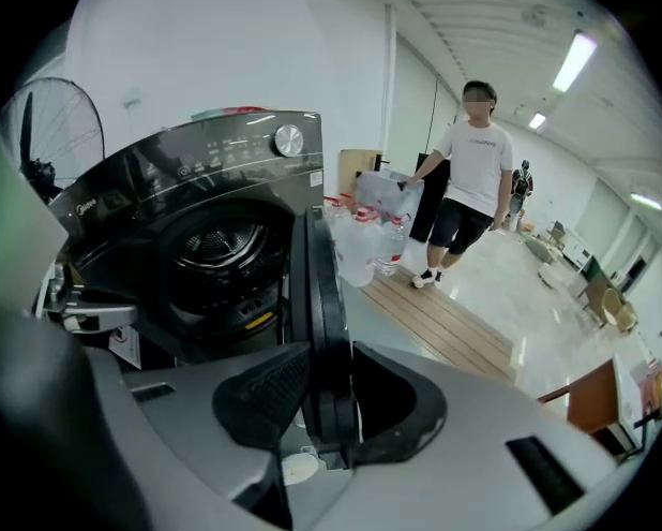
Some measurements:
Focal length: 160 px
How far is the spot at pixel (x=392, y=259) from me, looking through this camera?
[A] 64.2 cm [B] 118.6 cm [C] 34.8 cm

[B] 118.6 cm

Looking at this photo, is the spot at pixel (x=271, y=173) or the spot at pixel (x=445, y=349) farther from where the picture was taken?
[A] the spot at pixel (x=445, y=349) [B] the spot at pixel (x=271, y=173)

[A] the spot at pixel (x=445, y=349)

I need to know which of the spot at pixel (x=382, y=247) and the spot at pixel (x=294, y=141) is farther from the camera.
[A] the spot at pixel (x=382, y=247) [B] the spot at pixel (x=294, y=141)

[A] the spot at pixel (x=382, y=247)

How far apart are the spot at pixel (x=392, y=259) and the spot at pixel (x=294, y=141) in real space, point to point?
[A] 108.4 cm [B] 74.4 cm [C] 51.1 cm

[A] 108.4 cm

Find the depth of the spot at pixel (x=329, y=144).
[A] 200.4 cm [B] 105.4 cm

[B] 105.4 cm

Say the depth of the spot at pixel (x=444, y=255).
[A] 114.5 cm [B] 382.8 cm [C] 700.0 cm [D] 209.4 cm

[A] 114.5 cm

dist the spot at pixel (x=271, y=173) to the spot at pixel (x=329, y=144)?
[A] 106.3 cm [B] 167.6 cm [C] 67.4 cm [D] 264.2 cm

[A] 106.3 cm

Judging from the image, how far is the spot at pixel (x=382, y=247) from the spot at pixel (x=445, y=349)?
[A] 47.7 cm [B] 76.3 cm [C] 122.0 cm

[B] 76.3 cm

